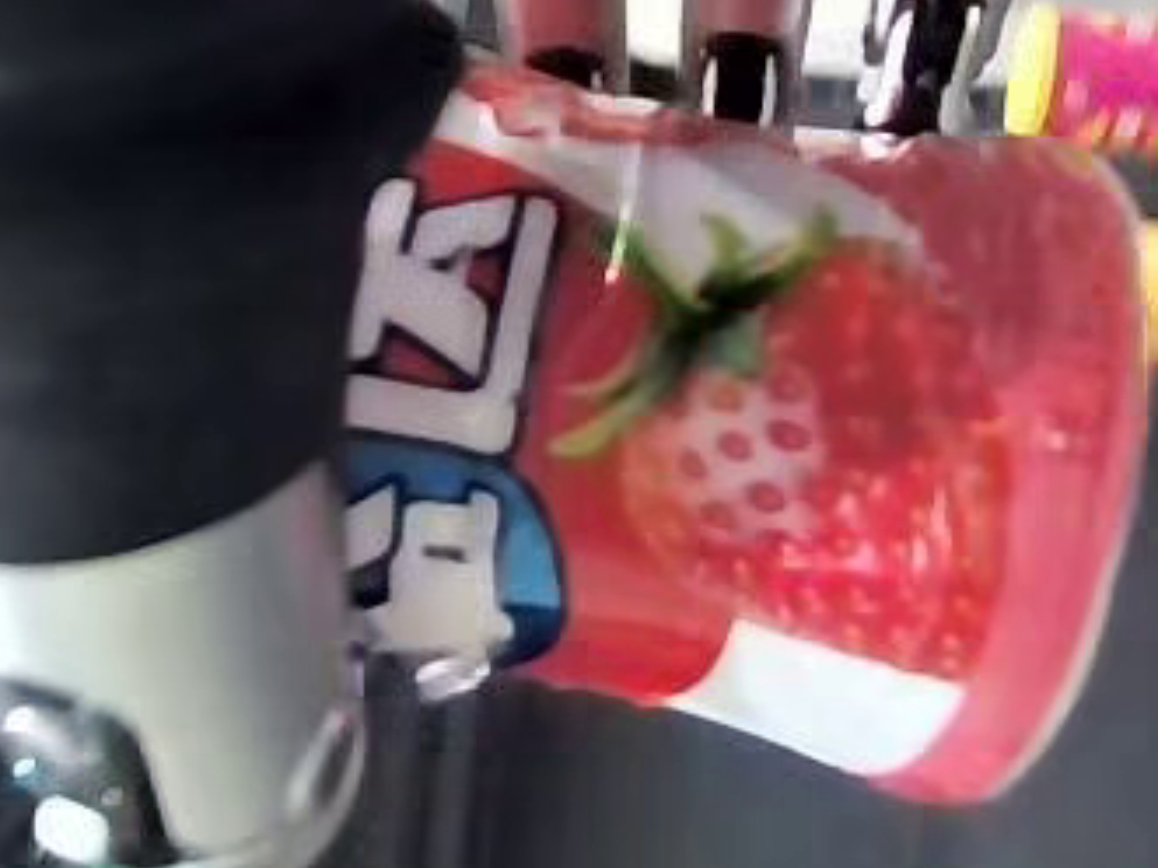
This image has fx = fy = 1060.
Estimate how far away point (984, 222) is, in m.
0.099
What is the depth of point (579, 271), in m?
0.097
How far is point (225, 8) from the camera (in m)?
0.049
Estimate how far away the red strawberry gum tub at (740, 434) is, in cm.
10.2
